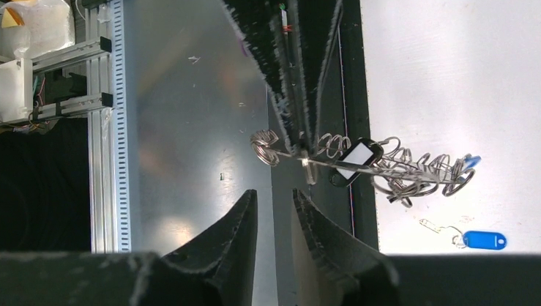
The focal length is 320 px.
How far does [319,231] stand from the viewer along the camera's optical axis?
0.09 metres

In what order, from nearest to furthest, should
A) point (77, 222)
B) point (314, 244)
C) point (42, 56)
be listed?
1. point (314, 244)
2. point (42, 56)
3. point (77, 222)

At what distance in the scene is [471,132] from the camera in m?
0.41

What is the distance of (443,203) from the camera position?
0.43m

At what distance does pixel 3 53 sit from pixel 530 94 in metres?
3.03

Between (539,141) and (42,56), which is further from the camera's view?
(42,56)

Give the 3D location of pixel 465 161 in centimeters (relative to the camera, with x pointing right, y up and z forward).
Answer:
(26.3, -1.1, 41.6)

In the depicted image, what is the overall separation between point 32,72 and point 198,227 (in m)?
0.61

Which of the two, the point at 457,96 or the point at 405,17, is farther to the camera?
the point at 405,17

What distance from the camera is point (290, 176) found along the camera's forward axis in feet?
1.71

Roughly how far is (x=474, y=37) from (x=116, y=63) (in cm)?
68.3

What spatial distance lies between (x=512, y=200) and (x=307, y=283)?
435 mm

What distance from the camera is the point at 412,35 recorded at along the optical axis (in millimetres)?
451

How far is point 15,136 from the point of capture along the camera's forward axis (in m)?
0.90

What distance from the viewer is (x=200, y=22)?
2.003 feet

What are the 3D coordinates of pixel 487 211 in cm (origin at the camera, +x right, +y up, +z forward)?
(28.5, -7.6, 40.4)

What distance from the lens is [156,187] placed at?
25.48 inches

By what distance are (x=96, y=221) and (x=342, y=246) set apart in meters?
0.77

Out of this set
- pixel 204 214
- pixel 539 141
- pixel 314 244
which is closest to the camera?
pixel 314 244

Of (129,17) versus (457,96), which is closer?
(457,96)

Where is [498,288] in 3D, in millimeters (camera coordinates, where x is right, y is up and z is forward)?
(22, -13, 30)

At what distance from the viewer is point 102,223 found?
0.71 m

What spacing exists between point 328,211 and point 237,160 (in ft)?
0.60
